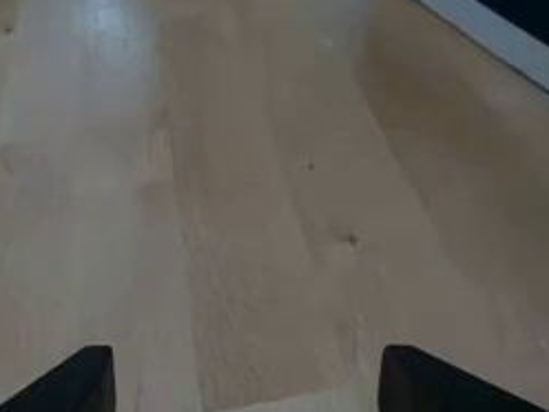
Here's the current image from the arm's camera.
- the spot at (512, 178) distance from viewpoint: 27.1 cm.
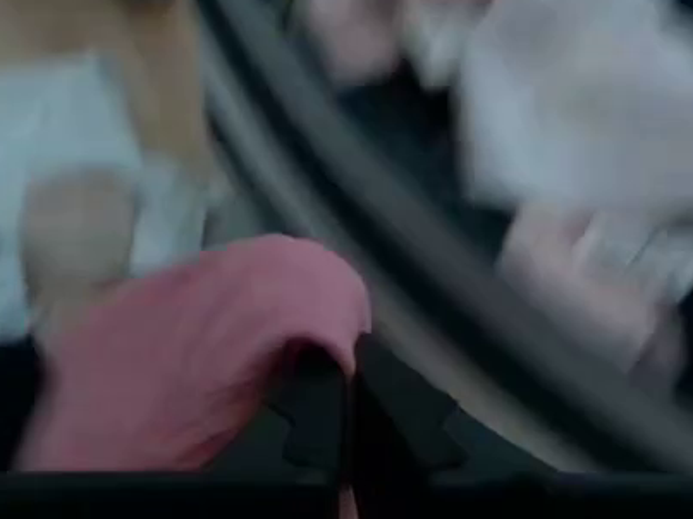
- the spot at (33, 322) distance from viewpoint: 35.6 cm.
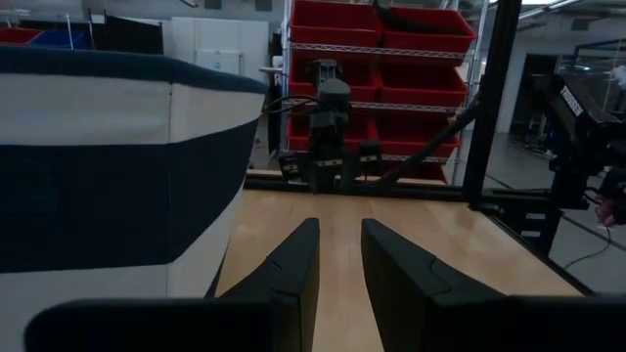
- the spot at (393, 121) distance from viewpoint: 214.2 cm.
